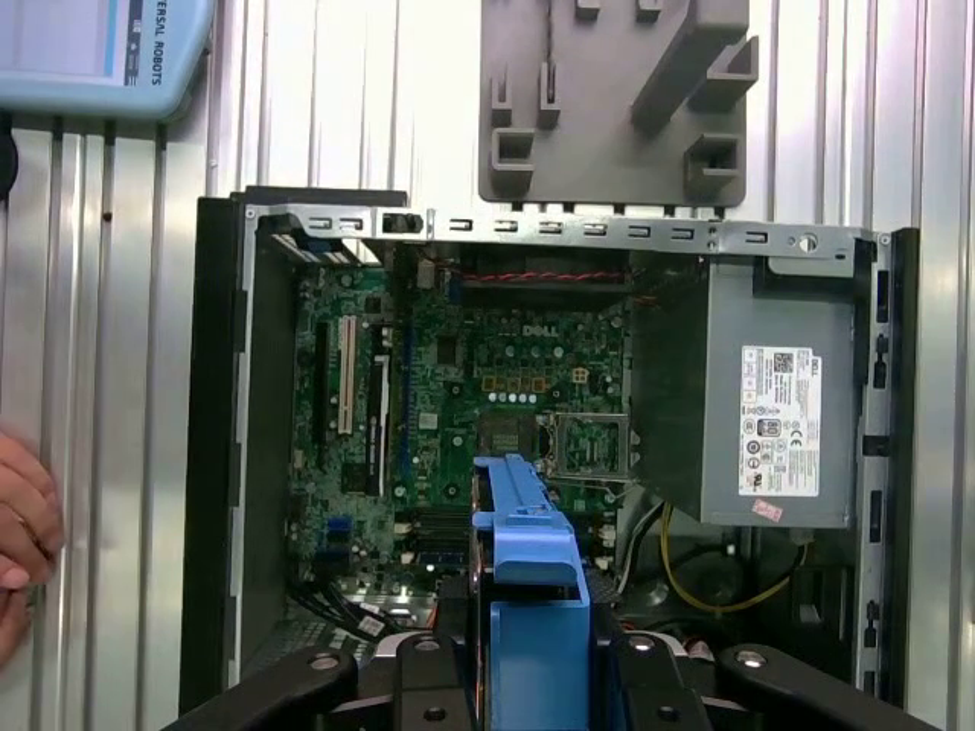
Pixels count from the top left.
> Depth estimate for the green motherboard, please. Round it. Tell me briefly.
Roughly 40 centimetres from the viewpoint.
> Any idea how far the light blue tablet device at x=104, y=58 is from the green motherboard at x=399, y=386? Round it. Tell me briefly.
Estimated: 32 centimetres.
